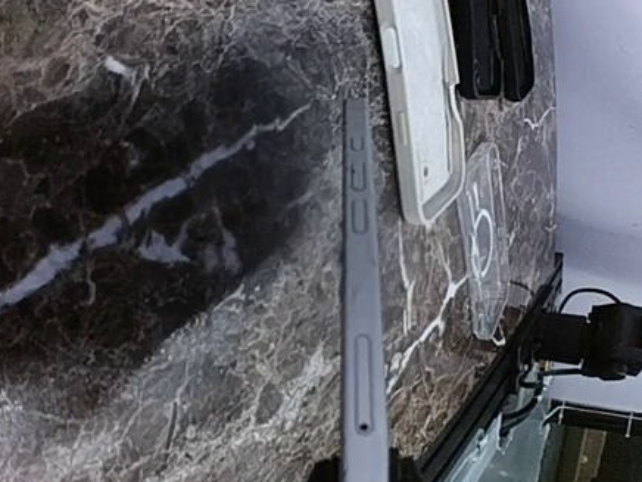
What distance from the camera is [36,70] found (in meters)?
0.108

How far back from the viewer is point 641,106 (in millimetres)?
623

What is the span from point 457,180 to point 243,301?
0.611ft

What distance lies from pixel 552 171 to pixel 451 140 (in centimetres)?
40.0

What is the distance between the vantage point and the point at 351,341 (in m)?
0.089

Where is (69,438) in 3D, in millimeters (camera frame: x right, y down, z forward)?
(-72, 57, 125)

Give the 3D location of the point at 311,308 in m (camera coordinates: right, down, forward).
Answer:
(-0.004, 0.029, 0.213)

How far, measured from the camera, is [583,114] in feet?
2.232

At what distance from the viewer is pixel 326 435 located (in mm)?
231

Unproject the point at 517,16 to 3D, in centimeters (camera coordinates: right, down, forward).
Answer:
(18.5, -21.2, 42.2)

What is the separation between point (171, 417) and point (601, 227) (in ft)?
2.420

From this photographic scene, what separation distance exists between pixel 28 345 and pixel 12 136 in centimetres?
5.3

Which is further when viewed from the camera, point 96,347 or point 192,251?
point 192,251

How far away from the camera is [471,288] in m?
0.373

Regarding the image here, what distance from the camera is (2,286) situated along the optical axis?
0.108m

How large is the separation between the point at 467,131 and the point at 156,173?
26.0cm

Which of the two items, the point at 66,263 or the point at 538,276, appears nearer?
the point at 66,263

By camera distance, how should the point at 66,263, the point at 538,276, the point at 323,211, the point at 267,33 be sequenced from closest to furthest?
1. the point at 66,263
2. the point at 267,33
3. the point at 323,211
4. the point at 538,276

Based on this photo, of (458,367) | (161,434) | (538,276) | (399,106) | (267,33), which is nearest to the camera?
(161,434)

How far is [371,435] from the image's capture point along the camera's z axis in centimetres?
7.6

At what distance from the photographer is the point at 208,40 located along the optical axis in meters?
0.153

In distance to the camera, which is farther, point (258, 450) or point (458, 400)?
point (458, 400)

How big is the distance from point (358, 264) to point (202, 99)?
0.085m
